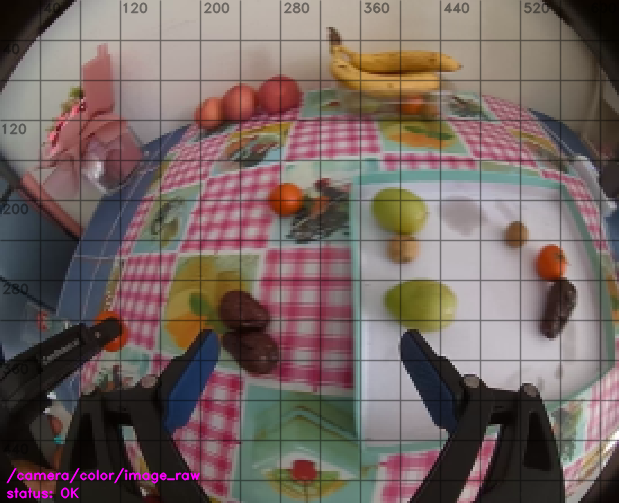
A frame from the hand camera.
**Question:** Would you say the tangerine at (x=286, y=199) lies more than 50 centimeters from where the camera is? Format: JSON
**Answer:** {"value": false}

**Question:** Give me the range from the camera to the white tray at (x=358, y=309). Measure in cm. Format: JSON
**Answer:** {"value_cm": 16.2}

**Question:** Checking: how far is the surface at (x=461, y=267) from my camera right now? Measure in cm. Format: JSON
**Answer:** {"value_cm": 17.8}

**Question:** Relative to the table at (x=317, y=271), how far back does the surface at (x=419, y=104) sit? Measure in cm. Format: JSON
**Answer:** {"value_cm": 5.2}

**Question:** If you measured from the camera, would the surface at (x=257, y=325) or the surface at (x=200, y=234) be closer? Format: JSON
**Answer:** {"value": "surface at (x=257, y=325)"}

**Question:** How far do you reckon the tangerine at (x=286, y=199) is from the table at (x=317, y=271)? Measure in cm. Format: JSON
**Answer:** {"value_cm": 7.8}

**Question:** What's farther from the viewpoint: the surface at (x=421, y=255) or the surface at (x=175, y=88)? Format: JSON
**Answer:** {"value": "surface at (x=175, y=88)"}

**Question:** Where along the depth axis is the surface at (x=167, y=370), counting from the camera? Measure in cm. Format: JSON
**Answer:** {"value_cm": 7.2}

